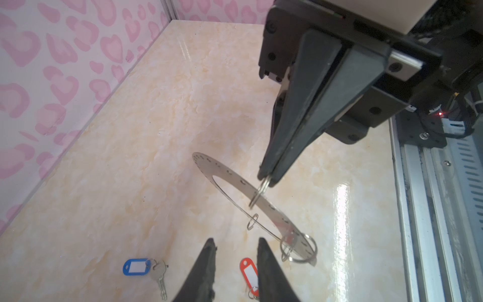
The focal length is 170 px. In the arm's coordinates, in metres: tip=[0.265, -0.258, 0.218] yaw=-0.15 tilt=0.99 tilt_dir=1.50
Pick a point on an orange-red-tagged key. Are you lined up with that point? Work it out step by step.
Orange-red-tagged key: pixel (248, 269)
Going straight down, the gripper lands at: (250, 252)
Error right in the picture ~ -0.003 m
Error up in the picture ~ -0.022 m
Picture right, in the arm's axes = (cos(yaw), sin(yaw)) = (cos(-0.15), sin(-0.15)) = (0.989, -0.149)
Picture up, in the arm's axes = (-sin(yaw), cos(yaw)) = (0.149, 0.989)
Move = error right * picture right + error up * picture up = -0.003 * (0.989, -0.149) + (-0.022) * (0.149, 0.989) = (-0.006, -0.021) m
Goal = tip + move = (0.265, -0.258) + (-0.006, -0.021) = (0.259, -0.279) m
Length of the move = sqrt((-0.006)**2 + (-0.021)**2) = 0.022 m
Lined up (within 0.02 m)? 0.022 >= 0.02, so no
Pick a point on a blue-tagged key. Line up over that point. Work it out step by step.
Blue-tagged key: pixel (137, 267)
Going straight down, the gripper lands at: (250, 252)
Error right in the picture ~ -0.189 m
Error up in the picture ~ -0.017 m
Picture right, in the arm's axes = (cos(yaw), sin(yaw)) = (cos(-0.15), sin(-0.15)) = (0.989, -0.149)
Picture up, in the arm's axes = (-sin(yaw), cos(yaw)) = (0.149, 0.989)
Move = error right * picture right + error up * picture up = -0.189 * (0.989, -0.149) + (-0.017) * (0.149, 0.989) = (-0.189, 0.011) m
Goal = tip + move = (0.265, -0.258) + (-0.189, 0.011) = (0.076, -0.247) m
Length of the move = sqrt((-0.189)**2 + 0.011**2) = 0.189 m
Lined up already (within 0.02 m)? 0.189 >= 0.02, so no
